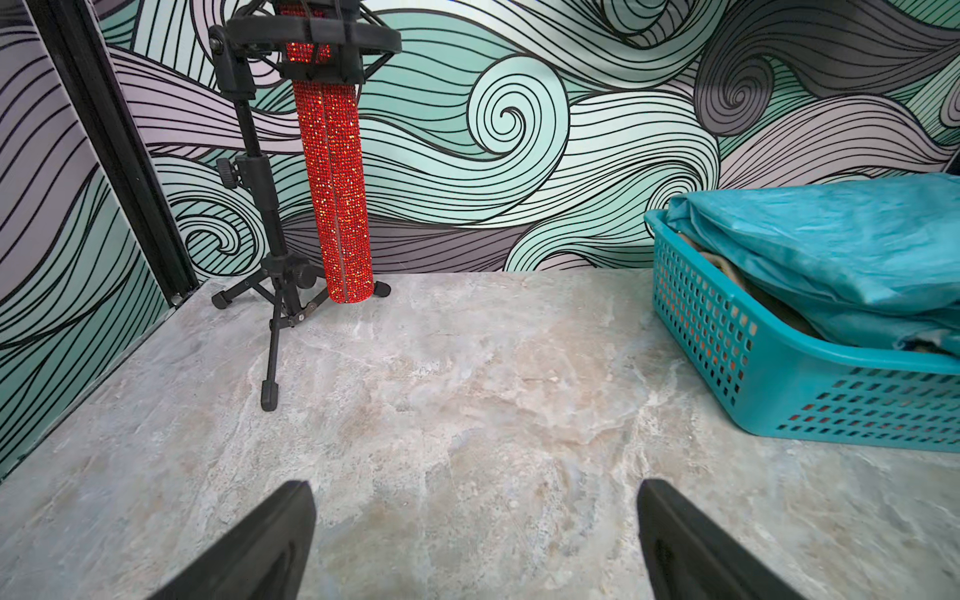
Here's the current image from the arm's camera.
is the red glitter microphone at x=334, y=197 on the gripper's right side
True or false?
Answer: false
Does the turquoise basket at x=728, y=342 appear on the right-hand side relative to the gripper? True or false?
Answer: true
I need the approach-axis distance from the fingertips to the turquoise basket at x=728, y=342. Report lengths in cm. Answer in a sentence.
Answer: Looking down the gripper's axis, the fingertips are behind the turquoise basket at x=728, y=342 by 16.7cm.
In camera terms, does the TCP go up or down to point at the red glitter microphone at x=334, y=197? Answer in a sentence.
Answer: To aim directly at the red glitter microphone at x=334, y=197, the end effector must shift, in its own camera frame, up.
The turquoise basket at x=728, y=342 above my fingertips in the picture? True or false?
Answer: True.
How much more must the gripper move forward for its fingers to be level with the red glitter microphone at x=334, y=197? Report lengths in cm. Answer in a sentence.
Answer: The approach depth from the fingertips to the red glitter microphone at x=334, y=197 is about 20.4cm.
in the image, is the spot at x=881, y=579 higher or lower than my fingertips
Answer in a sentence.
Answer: The spot at x=881, y=579 is lower in the image.
